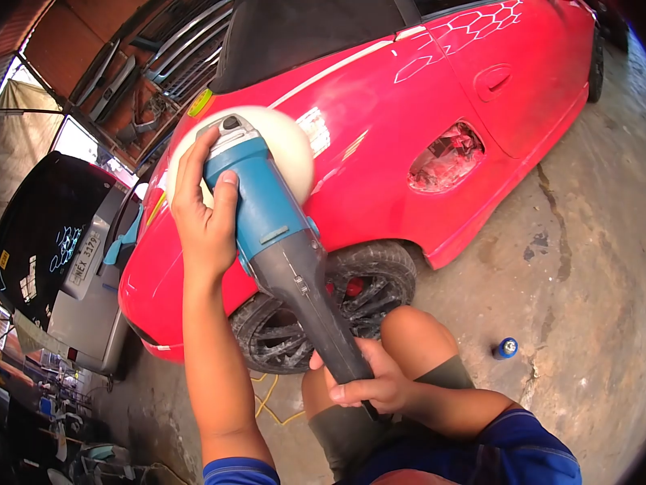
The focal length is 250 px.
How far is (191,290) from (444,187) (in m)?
0.593

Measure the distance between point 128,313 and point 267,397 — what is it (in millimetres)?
764

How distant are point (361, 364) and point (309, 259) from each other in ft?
0.407

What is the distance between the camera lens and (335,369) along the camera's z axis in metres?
0.230

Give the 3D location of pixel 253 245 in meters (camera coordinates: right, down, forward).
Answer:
(-0.066, 0.003, 0.232)

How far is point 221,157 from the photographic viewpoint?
0.240 metres

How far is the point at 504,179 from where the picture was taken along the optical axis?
26.66 inches

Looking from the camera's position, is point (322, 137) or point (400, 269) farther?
point (400, 269)

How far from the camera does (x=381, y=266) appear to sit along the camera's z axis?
622 mm

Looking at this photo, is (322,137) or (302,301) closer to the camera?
(302,301)

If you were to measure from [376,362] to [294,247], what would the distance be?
161mm

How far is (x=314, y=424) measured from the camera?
1.755 feet

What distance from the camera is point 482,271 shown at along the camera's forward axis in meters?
0.873

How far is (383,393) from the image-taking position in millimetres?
212

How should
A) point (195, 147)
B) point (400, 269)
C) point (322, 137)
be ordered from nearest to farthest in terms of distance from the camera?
1. point (195, 147)
2. point (322, 137)
3. point (400, 269)

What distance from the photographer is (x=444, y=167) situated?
0.594 m

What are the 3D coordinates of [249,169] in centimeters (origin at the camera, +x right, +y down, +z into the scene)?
(-7.6, -7.7, 24.5)

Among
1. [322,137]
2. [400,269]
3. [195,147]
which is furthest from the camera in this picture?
[400,269]

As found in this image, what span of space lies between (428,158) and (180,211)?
0.593 m

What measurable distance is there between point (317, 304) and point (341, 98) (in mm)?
367

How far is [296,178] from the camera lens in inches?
14.60

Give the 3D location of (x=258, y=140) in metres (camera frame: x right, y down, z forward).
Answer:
(-0.070, -0.112, 0.251)
